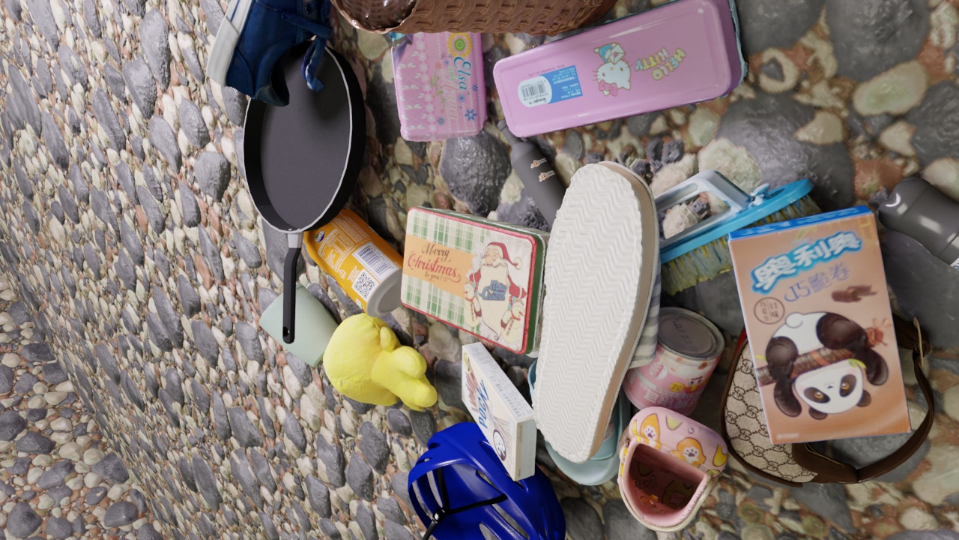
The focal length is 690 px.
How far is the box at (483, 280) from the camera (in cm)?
69.4
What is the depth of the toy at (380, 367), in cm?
89.4
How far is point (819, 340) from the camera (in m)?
0.445
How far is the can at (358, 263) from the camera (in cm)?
84.6
